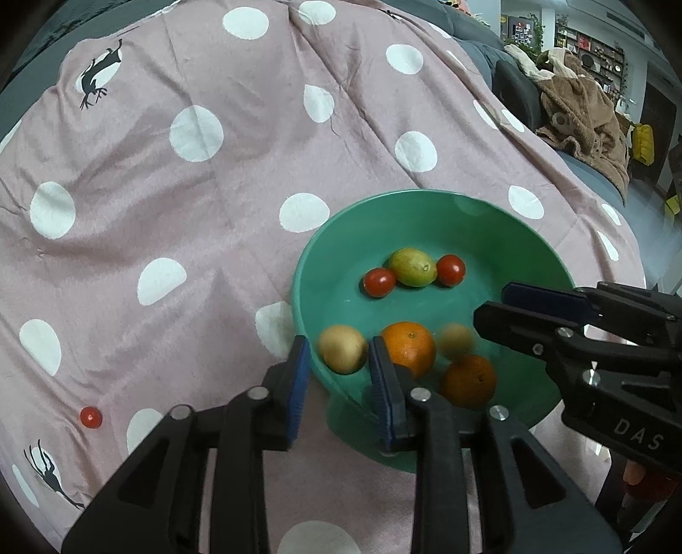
the tan round fruit @ (342,347) aperture needed:
22 millimetres
estimated 3D distance, the red tomato @ (451,268) to the tan round fruit @ (342,347):
160 millimetres
further back: the tan round fruit @ (342,347) or the red tomato @ (451,268):
The red tomato
